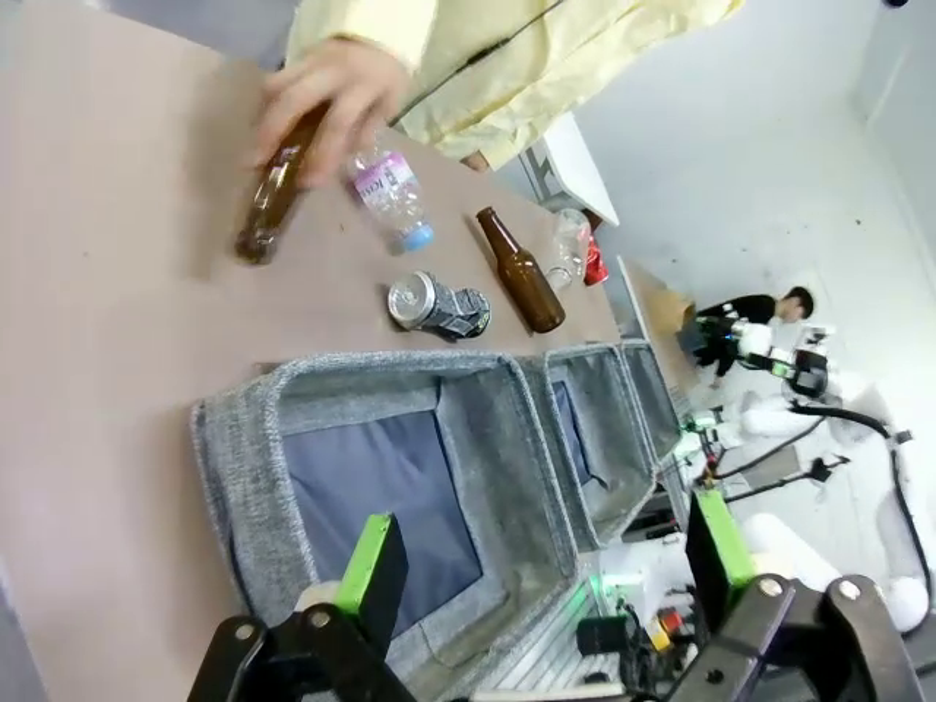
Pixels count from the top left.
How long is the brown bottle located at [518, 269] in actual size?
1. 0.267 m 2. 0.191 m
2
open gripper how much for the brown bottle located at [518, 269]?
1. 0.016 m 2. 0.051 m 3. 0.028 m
2
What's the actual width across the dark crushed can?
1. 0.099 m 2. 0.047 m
2
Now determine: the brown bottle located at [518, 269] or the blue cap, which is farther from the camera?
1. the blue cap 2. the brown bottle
2
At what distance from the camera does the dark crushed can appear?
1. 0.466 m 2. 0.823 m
1
